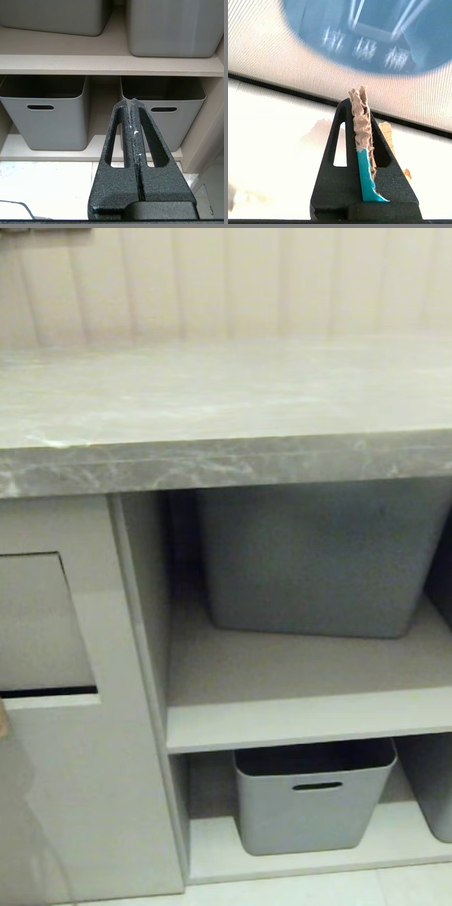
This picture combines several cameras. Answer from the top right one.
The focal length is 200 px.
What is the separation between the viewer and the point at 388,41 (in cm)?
10.4

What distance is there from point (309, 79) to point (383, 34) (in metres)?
0.060

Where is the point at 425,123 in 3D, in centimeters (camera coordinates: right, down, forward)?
(7.2, 1.0, 17.1)

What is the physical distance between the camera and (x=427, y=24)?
93mm

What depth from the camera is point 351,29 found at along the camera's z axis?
0.100 metres

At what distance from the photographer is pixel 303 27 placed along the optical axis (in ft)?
0.345

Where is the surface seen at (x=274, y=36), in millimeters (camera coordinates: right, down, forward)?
(-37, -42, 112)

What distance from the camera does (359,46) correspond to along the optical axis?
0.108m

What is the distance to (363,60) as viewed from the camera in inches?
4.62

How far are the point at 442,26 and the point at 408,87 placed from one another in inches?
1.84

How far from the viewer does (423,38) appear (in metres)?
0.100

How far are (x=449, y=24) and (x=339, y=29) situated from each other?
50mm

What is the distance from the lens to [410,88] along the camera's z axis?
0.440 ft

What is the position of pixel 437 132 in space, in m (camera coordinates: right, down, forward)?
(0.088, 0.019, 0.184)

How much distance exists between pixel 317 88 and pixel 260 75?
4.1cm

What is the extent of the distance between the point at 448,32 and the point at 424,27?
0.038ft

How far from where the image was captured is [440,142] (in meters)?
0.186
